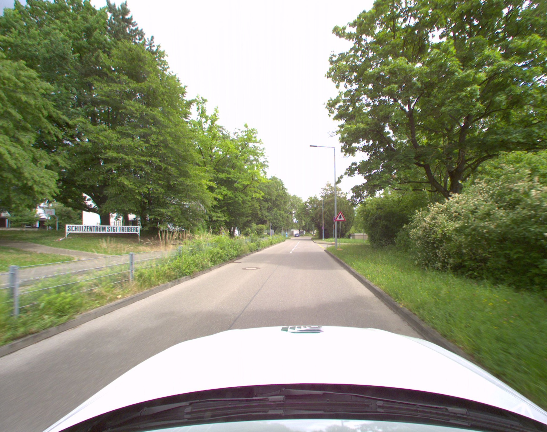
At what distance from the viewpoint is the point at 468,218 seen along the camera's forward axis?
634cm

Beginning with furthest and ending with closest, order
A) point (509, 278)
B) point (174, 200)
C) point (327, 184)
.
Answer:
point (327, 184) → point (174, 200) → point (509, 278)

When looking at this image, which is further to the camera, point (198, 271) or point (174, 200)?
point (174, 200)

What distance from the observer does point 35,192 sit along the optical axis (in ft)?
42.9

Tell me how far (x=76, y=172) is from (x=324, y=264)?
69.8ft

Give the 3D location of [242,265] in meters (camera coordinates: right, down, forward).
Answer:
(-1.39, 2.27, 11.90)

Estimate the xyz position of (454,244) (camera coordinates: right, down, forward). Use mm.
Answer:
(4981, 762, 6419)

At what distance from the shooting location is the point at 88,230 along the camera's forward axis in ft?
59.2

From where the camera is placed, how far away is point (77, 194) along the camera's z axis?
26791 millimetres

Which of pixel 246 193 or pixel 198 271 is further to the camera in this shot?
pixel 246 193

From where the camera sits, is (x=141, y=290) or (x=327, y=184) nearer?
(x=141, y=290)

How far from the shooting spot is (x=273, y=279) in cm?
804

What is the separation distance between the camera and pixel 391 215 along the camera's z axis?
54.8 feet

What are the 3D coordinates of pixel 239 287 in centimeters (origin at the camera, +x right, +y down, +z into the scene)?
(-92, 196, 705)

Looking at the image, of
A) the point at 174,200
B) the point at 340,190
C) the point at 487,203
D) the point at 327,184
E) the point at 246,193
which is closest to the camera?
the point at 487,203

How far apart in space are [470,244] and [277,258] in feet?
33.0

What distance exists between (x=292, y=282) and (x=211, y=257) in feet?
15.7

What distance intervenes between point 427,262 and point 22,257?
16521 millimetres

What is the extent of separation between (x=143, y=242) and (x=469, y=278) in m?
20.0

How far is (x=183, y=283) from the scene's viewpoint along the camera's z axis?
25.6ft

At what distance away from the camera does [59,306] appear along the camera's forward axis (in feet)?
14.8

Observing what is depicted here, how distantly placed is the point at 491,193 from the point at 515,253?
6.54ft

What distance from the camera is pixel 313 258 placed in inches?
574
